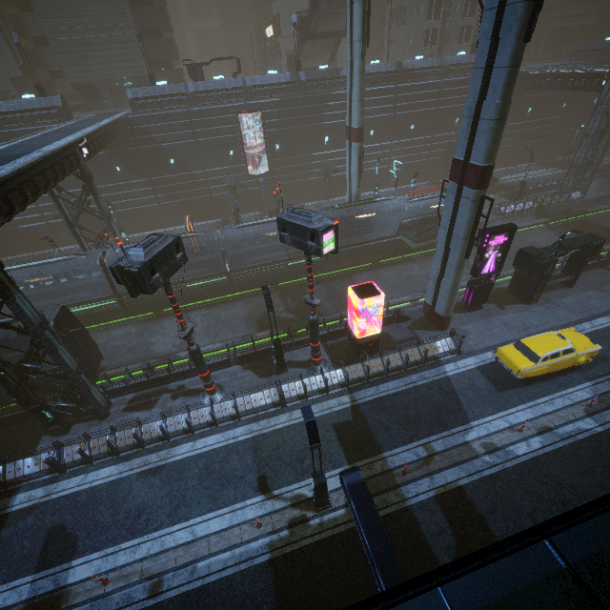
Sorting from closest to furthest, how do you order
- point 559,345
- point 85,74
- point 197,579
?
point 197,579 < point 559,345 < point 85,74

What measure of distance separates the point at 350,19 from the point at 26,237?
39037mm

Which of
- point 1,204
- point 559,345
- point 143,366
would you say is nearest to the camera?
point 1,204

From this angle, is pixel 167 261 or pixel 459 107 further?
pixel 459 107

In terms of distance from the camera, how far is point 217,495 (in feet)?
43.6

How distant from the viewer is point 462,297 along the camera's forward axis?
22.1 meters

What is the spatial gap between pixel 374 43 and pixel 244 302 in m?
61.8

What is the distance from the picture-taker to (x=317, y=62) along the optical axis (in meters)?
40.1

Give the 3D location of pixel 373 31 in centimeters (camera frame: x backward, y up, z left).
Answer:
(-5741, 5140, -1283)

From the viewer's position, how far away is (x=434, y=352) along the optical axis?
59.7ft

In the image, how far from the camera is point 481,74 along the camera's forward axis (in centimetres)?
1290

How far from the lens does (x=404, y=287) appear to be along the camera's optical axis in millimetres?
26109

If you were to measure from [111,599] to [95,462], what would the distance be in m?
5.86

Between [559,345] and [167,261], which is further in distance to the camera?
[559,345]

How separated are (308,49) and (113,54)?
22.9m

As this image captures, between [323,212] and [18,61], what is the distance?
39476mm

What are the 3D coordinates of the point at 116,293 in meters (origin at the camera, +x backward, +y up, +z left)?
(-23.22, 0.91, 14.33)

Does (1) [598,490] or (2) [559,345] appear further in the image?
(2) [559,345]

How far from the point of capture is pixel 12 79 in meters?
36.2

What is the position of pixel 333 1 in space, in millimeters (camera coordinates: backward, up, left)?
(-30266, 30124, -2790)

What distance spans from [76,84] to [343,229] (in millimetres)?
38119

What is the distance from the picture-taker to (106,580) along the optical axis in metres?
11.2

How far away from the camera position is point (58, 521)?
42.4 ft
